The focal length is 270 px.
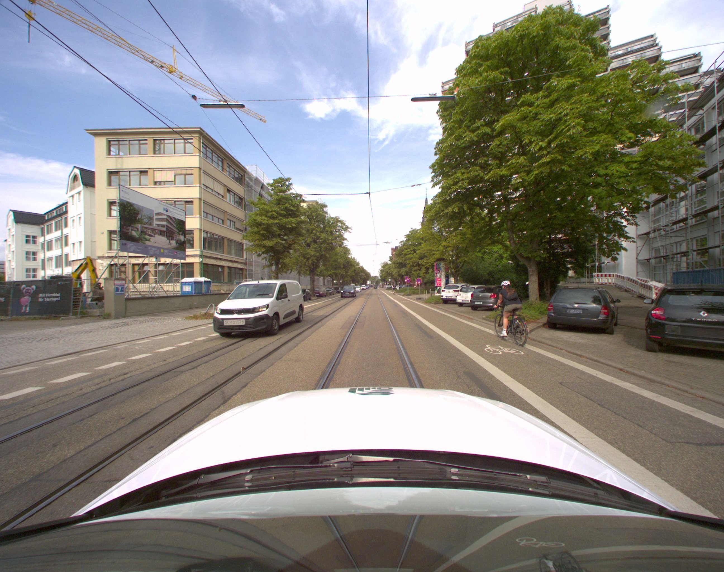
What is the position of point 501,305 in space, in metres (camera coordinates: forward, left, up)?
(7.40, -3.67, -0.56)

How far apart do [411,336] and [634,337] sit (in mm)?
6283

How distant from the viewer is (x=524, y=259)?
1362 cm

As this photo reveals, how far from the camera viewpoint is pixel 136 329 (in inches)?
426

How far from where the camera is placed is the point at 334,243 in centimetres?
3687

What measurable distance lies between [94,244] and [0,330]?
43.8 m

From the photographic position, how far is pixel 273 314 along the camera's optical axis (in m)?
8.77

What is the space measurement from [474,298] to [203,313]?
15.2m

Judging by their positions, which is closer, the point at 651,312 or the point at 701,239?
the point at 651,312

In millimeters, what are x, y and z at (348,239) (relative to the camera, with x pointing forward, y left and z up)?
(36185, 2540, 5871)

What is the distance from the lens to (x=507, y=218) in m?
13.8

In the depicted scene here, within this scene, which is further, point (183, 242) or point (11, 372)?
point (183, 242)

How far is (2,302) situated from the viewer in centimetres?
1365

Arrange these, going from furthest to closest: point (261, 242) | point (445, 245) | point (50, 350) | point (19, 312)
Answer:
point (445, 245), point (261, 242), point (19, 312), point (50, 350)

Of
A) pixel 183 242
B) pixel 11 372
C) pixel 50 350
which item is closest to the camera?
pixel 11 372

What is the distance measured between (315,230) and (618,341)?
3236 cm

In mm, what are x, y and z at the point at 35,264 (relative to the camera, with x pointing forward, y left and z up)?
(65779, 80648, 4671)

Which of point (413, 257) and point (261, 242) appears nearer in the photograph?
point (261, 242)

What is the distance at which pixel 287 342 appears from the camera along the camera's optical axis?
7337 millimetres

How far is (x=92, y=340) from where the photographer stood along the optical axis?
29.1 ft

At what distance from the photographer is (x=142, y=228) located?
1559 centimetres

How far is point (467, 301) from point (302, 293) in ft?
37.5

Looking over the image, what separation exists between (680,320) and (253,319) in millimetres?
10607
